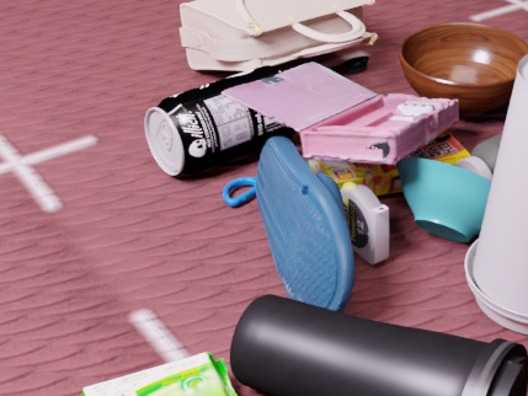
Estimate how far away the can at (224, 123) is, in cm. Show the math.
Edges: (143, 115), (296, 65)
Real size ≈ 16.3 cm
Apparent size = √((296 - 143)² + (115 - 65)²) = 161 px
Focal length ≈ 1130 px
Distance = focal length · real size / apparent size = 1130 · 16.3 / 161 = 114.4 cm
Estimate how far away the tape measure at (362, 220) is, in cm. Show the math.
Edges: (360, 184), (377, 264)
Real size ≈ 7.4 cm
Apparent size = √((377 - 360)² + (264 - 184)²) = 82 px
Distance = focal length · real size / apparent size = 1130 · 7.4 / 82 = 102.0 cm
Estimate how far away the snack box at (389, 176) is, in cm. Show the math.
Edges: (329, 178), (469, 151)
Real size ≈ 14.3 cm
Apparent size = √((469 - 329)² + (178 - 151)²) = 143 px
Distance = focal length · real size / apparent size = 1130 · 14.3 / 143 = 113.0 cm
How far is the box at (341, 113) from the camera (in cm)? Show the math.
Edges: (225, 89), (429, 142)
Real size ≈ 20.2 cm
Apparent size = √((429 - 225)² + (142 - 89)²) = 211 px
Distance = focal length · real size / apparent size = 1130 · 20.2 / 211 = 108.2 cm
